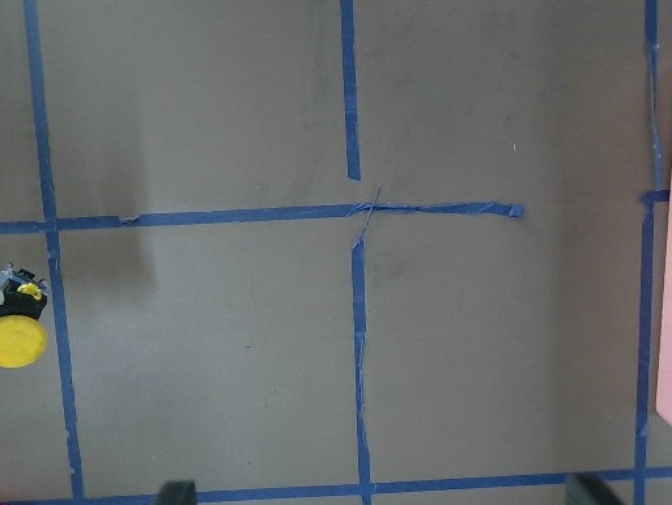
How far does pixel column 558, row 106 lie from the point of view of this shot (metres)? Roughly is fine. 0.49 metres.
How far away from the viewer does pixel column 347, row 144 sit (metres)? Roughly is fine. 0.48 metres.
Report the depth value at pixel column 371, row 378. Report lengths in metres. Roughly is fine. 0.50 metres.
